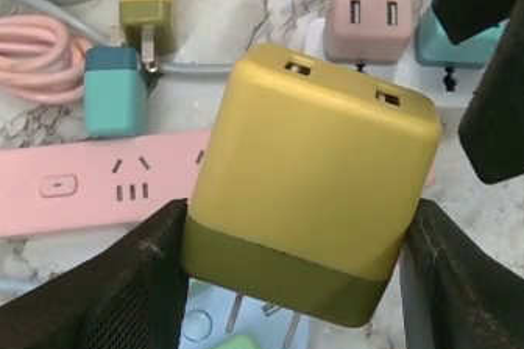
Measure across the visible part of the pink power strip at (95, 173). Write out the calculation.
Real span ≈ 4.3 cm
Endpoints: (92, 142), (101, 226)
Span in the image = √((101 − 92)² + (226 − 142)²) = 84 px
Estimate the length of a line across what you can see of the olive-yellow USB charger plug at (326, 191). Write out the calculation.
Real span ≈ 3.9 cm
Endpoints: (206, 152), (411, 219)
Span in the image = √((411 − 206)² + (219 − 152)²) = 216 px
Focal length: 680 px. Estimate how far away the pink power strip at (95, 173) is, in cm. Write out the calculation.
Depth = focal length × real span ÷ span in the image = 680 × 4.3 ÷ 84 = 34.8 cm
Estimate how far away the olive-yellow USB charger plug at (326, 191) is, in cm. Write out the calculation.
Depth = focal length × real span ÷ span in the image = 680 × 3.9 ÷ 216 = 12.3 cm
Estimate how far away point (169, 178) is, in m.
0.343
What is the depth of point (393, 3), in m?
0.329
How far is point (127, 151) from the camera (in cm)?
34.5
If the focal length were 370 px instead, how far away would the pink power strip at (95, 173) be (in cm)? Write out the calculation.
Depth = focal length × real span ÷ span in the image = 370 × 4.3 ÷ 84 = 18.9 cm
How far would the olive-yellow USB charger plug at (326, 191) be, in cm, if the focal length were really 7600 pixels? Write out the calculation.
Depth = focal length × real span ÷ span in the image = 7600 × 3.9 ÷ 216 = 137.2 cm
